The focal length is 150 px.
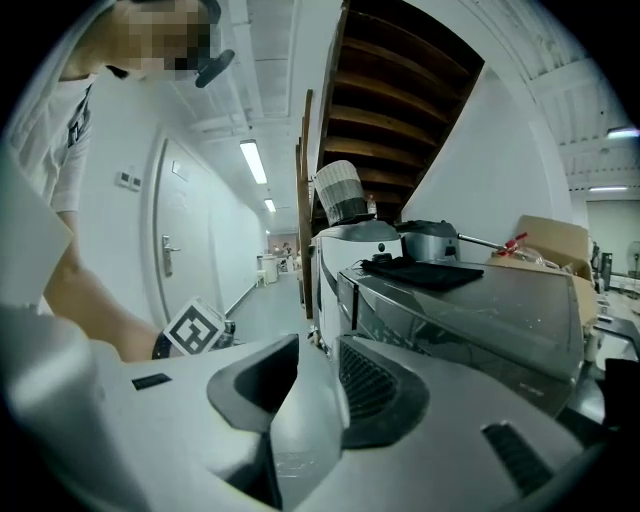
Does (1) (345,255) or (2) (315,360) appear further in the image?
(2) (315,360)

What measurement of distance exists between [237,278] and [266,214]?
7.163 ft

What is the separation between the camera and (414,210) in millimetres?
1726

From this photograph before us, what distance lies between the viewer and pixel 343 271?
1.786ft

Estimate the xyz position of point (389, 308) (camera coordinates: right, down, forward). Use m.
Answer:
(0.115, 0.081, 0.233)

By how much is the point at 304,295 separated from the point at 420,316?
1830 mm

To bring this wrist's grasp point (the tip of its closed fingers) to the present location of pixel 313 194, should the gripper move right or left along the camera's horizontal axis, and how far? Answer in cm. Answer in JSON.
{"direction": "left", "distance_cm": 7.0}

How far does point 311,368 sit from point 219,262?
1828mm

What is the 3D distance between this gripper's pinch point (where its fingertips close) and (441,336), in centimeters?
15.1

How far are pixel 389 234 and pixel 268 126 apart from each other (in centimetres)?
203.7

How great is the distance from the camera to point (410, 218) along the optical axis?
181.3cm

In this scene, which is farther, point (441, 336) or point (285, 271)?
point (285, 271)

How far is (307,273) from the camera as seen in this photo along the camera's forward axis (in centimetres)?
190.1

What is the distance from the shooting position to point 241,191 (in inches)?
116.46

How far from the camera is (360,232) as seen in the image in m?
0.84

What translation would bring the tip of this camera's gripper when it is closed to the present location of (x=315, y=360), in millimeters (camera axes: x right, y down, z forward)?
(-39, 820, 1067)

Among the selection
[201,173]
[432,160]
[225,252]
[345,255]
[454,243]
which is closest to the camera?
[345,255]

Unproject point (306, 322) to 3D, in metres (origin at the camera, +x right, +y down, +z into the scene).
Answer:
(-0.185, 0.807, 1.869)

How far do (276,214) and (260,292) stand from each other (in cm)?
220.5

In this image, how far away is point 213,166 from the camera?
169.4 cm

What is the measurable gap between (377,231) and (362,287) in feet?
2.04

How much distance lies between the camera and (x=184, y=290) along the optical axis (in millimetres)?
1114

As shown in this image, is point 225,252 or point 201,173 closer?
point 201,173

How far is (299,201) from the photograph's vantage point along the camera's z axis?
180.2cm

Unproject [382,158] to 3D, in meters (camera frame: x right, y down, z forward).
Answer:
(0.603, -0.997, 1.250)

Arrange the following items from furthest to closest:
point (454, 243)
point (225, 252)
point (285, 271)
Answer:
1. point (285, 271)
2. point (225, 252)
3. point (454, 243)

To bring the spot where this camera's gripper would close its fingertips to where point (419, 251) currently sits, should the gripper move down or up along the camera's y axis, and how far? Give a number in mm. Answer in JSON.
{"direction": "up", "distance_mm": 127}
